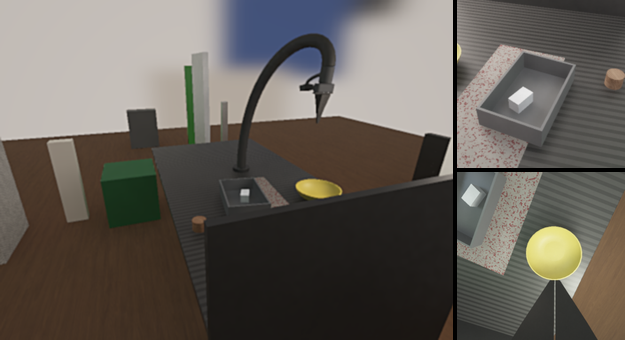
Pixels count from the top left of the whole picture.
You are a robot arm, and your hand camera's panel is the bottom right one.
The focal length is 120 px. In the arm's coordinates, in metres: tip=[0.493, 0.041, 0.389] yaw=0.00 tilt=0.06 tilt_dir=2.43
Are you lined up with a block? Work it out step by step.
Block: pixel (473, 195)
Where the gripper would land: (559, 237)
Error right in the picture ≈ -0.257 m
Error up in the picture ≈ 0.126 m
Picture right, in the arm's axes = (cos(yaw), sin(yaw)) = (cos(0.00), sin(0.00)) = (1.000, 0.000)
Picture up, in the arm's axes = (-sin(yaw), cos(yaw)) = (0.000, 1.000)
Move = error right * picture right + error up * picture up = -0.257 * (1.000, 0.000) + 0.126 * (0.000, 1.000) = (-0.257, 0.126) m
New position = tip + move = (0.493, 0.041) + (-0.257, 0.126) = (0.236, 0.167) m
Length of the move = sqrt((-0.257)^2 + 0.126^2) = 0.286 m
Lined up (within 0.02 m)? 0.286 >= 0.02, so no
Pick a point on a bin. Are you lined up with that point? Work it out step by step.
Bin: pixel (466, 215)
Where the gripper would land: (559, 237)
Error right in the picture ≈ -0.317 m
Error up in the picture ≈ 0.069 m
Picture right, in the arm's axes = (cos(yaw), sin(yaw)) = (cos(0.00), sin(0.00)) = (1.000, 0.000)
Picture up, in the arm's axes = (-sin(yaw), cos(yaw)) = (0.000, 1.000)
Move = error right * picture right + error up * picture up = -0.317 * (1.000, 0.000) + 0.069 * (0.000, 1.000) = (-0.317, 0.069) m
New position = tip + move = (0.493, 0.041) + (-0.317, 0.069) = (0.176, 0.110) m
Length of the move = sqrt((-0.317)^2 + 0.069^2) = 0.324 m
Lined up (within 0.02 m)? 0.324 >= 0.02, so no
